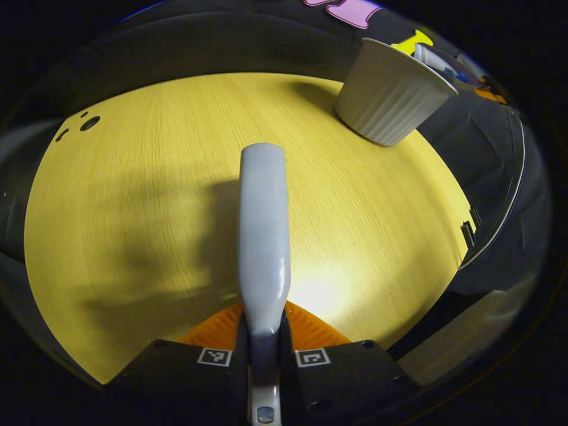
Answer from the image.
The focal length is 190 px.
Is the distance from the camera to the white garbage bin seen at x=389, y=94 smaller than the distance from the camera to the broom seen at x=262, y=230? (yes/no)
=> No.
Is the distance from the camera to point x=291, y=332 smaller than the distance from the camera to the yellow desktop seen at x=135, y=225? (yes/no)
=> Yes.
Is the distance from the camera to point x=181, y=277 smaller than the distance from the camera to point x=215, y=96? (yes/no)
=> Yes.
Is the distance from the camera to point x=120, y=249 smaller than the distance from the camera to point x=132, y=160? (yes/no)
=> Yes.
